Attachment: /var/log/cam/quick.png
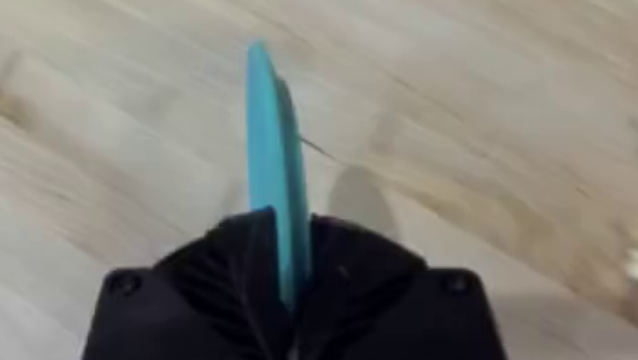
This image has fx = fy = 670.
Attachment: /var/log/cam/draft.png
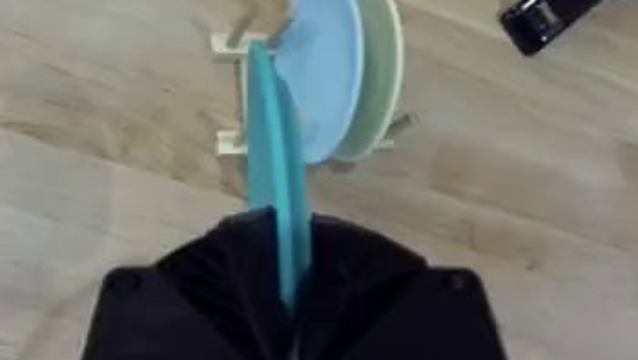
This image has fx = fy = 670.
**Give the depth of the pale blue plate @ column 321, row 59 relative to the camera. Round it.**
approximately 40 centimeters

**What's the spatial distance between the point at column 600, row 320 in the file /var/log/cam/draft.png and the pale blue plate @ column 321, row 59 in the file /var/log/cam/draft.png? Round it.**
approximately 30 centimeters

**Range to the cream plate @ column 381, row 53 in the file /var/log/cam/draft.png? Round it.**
approximately 38 centimeters

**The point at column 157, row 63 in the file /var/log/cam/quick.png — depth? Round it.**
approximately 45 centimeters

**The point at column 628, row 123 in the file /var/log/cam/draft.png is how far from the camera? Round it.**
approximately 56 centimeters

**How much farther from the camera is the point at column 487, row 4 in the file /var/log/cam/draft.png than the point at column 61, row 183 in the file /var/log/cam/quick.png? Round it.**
10 centimeters

